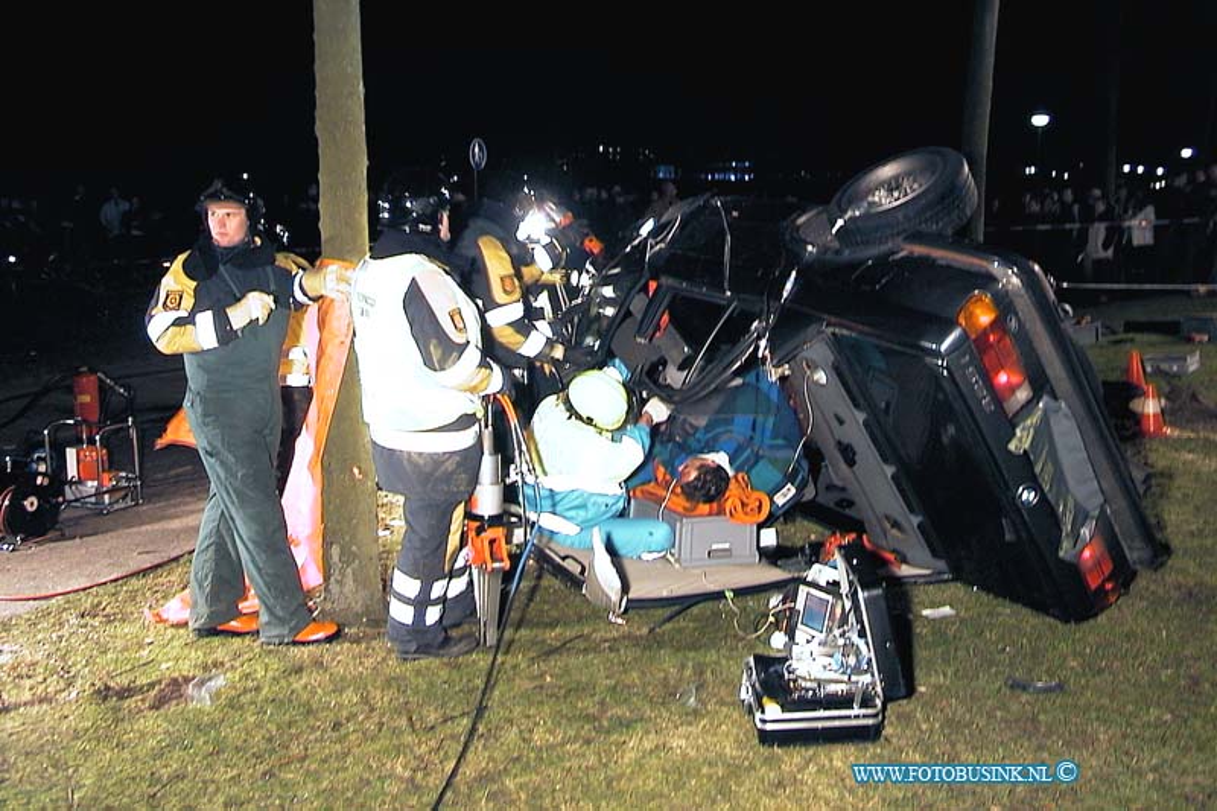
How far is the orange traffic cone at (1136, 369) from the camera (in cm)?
897.7
